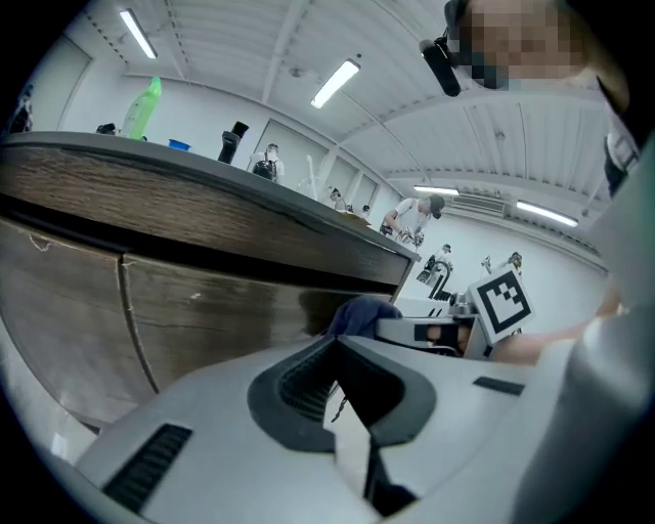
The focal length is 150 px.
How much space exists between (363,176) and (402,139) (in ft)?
5.713

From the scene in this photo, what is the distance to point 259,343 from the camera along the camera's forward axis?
0.558 feet

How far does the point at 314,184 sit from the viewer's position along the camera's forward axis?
0.430 meters

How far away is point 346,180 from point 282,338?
4.413 m

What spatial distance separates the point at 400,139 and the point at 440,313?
314.8 centimetres

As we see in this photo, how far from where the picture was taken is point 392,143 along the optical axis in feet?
8.683

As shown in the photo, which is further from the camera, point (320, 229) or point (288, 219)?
point (320, 229)

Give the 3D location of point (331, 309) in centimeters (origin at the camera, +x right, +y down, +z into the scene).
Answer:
(0.2, 6.7, 20.8)

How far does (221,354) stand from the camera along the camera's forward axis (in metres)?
0.148

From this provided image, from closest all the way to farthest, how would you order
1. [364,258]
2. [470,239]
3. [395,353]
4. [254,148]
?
1. [395,353]
2. [364,258]
3. [254,148]
4. [470,239]

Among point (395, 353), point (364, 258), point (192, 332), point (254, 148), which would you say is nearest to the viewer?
point (395, 353)

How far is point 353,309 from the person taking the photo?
0.189 metres

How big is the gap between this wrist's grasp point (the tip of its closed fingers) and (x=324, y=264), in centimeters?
7.9

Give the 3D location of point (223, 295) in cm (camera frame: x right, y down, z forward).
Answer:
(-10.2, 3.3, 13.0)

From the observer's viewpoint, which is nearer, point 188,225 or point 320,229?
point 188,225

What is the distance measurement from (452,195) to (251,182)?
4.635 meters

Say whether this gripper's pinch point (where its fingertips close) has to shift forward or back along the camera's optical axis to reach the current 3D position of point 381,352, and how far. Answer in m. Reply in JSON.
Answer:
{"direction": "back", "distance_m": 0.035}

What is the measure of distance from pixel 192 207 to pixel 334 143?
4.332m

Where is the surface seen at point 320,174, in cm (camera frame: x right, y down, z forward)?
(-22.2, -213.5, 350.3)

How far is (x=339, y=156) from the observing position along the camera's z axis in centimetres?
352.9

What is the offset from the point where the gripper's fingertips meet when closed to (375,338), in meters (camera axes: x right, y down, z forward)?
(0.054, 0.052, 0.084)

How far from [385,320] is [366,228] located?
0.391 ft

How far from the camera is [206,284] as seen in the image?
11.8cm

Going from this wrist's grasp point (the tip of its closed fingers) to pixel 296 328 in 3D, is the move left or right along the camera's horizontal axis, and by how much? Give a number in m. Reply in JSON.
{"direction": "left", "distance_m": 0.052}

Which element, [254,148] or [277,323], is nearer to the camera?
[277,323]

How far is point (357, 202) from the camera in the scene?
4.266 meters

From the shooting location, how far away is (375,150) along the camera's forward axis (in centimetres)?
317.2
